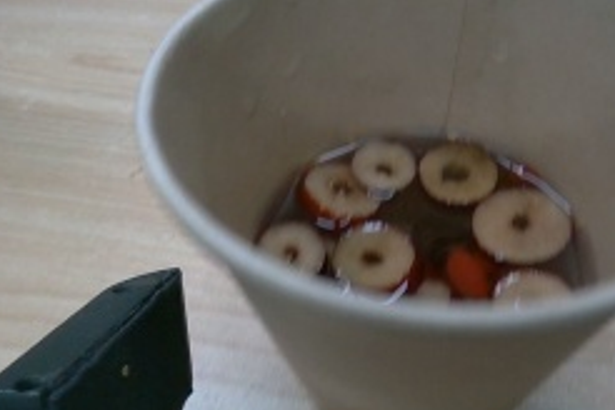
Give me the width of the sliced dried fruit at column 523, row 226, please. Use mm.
18 millimetres
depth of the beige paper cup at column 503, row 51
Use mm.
103 millimetres
